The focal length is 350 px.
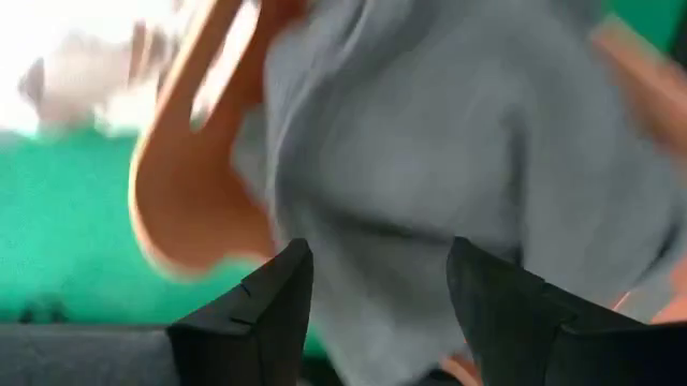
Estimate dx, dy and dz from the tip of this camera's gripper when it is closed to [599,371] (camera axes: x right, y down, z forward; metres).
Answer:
(0.026, 0.006, -0.061)

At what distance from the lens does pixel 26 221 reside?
10.38 inches

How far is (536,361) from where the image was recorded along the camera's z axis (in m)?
0.063

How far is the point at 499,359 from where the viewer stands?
0.075 m

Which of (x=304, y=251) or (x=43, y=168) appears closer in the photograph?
(x=304, y=251)

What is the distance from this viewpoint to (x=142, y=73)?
0.230m

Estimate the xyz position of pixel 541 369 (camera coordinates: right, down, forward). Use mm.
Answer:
(35, 31, 61)

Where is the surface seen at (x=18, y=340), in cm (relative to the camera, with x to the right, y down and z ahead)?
(-3.3, 1.5, 3.5)

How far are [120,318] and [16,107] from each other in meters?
0.177

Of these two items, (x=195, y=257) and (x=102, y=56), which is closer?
(x=195, y=257)

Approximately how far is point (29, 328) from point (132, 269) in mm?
285

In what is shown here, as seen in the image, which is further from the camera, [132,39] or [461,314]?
[132,39]

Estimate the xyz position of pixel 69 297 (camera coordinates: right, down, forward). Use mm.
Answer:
(-228, 83, 281)

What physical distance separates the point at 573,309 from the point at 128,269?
12.20 inches

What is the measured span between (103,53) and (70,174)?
96 mm

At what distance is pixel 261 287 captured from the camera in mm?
72

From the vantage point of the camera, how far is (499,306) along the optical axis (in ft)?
0.242

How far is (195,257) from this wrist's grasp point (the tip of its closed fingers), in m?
0.108

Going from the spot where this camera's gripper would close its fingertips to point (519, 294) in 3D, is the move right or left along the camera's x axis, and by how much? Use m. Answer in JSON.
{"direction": "right", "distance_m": 0.024}

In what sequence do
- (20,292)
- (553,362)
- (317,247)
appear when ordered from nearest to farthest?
(553,362)
(317,247)
(20,292)

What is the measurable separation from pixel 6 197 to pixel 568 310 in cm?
35.6

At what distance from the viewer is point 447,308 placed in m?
0.177

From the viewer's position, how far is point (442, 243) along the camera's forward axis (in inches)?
7.31

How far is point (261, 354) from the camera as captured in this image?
60 mm

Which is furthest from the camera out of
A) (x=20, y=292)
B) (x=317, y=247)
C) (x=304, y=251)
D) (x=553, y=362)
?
(x=20, y=292)

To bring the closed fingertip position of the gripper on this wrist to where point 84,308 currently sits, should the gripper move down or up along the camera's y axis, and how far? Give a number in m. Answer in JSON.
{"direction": "down", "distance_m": 0.074}

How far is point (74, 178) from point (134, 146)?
0.053m
